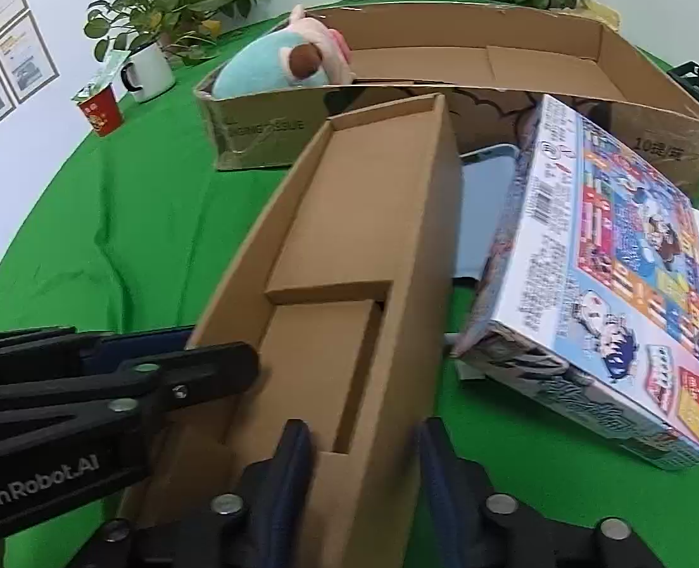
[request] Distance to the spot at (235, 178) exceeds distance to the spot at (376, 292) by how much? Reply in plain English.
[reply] I'd say 17.0cm.
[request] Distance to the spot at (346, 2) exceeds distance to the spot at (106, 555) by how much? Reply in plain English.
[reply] Looks like 89.0cm.
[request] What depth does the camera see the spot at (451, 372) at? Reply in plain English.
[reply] 17.4cm.
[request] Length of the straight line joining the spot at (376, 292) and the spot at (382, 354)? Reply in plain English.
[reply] Best guess: 4.4cm.
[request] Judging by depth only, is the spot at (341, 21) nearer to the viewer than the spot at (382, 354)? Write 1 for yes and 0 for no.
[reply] 0
